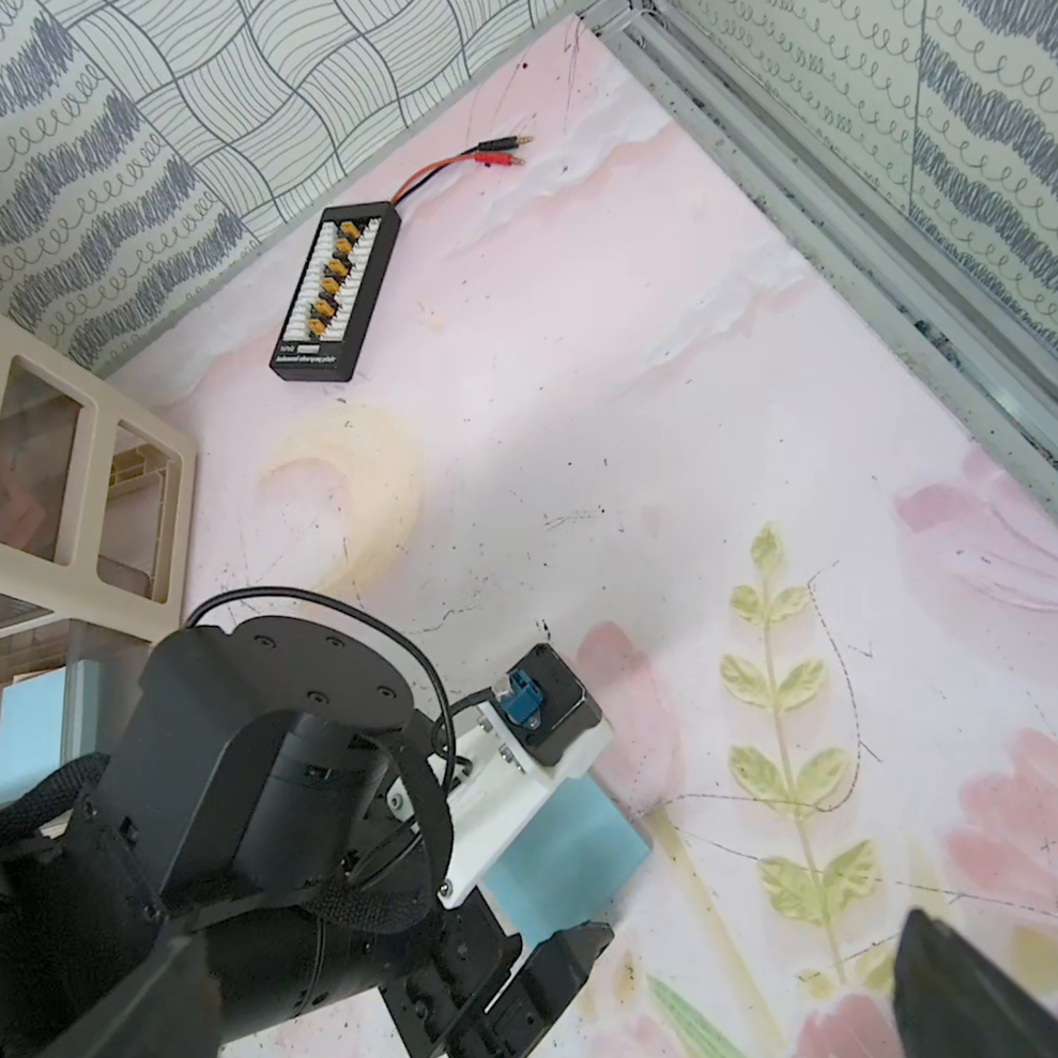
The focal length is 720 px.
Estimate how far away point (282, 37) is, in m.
0.55
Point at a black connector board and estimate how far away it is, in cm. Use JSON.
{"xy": [327, 320], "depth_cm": 55.0}
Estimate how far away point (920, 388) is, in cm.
39.1
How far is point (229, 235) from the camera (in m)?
0.64
